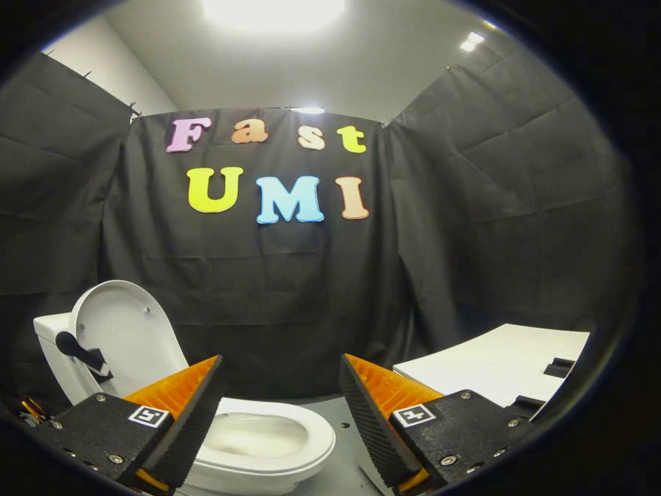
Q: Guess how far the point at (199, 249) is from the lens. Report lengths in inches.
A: Around 40.8 inches.
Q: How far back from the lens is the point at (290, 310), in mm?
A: Around 1135 millimetres.
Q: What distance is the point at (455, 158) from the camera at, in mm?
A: Around 1017 millimetres.
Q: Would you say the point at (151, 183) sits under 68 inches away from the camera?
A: Yes.
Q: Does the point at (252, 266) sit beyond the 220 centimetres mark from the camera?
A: No.
